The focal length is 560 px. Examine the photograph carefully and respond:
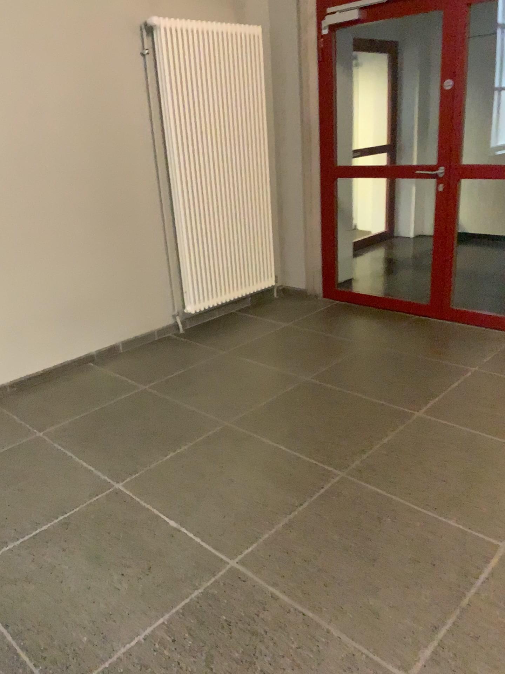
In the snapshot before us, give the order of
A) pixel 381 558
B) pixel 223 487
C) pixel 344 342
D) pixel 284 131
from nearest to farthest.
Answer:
pixel 381 558 → pixel 223 487 → pixel 344 342 → pixel 284 131

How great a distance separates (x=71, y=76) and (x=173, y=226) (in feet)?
3.73

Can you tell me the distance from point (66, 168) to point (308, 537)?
2.60 m

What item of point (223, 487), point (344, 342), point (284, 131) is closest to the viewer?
point (223, 487)

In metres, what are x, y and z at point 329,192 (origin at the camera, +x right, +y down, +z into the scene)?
(0.64, -1.14, 4.65)

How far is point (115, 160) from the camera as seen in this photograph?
12.1 feet

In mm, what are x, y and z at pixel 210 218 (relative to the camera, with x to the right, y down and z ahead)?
(-309, -838, 4238)

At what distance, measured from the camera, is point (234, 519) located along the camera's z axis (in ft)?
7.25

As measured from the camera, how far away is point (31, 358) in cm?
355

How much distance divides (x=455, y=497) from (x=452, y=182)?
2.28 metres

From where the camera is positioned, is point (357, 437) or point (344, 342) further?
point (344, 342)

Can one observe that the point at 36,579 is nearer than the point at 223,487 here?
Yes

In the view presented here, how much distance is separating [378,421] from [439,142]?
1993 millimetres

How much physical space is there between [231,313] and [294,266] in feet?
2.51

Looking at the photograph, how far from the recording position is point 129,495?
2395 millimetres

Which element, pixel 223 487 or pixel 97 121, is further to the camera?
pixel 97 121

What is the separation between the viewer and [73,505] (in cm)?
235

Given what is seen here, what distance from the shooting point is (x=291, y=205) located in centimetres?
471

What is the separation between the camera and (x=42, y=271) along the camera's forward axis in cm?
347

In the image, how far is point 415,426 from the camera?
2.77 metres

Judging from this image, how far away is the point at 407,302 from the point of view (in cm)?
439

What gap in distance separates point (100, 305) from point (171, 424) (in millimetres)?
1246

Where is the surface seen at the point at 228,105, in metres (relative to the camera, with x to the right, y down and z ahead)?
(-0.17, -1.66, 4.16)
